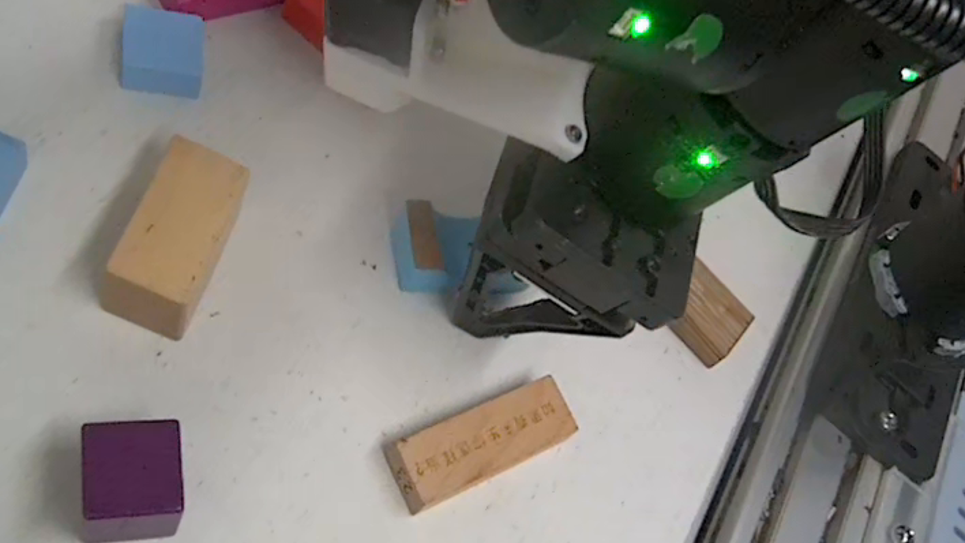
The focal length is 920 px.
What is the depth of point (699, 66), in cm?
19.2
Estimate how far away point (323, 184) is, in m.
0.386
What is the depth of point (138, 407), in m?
0.322
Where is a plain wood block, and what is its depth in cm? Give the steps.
Location: (158, 272)
Opposite edges: (136, 322), (212, 150)
Apparent size = √((212 - 136)² + (322 - 150)²) = 188 px
Real size ≈ 6.5 cm
Depth = focal length · real size / apparent size = 920 · 6.5 / 188 = 31.8 cm
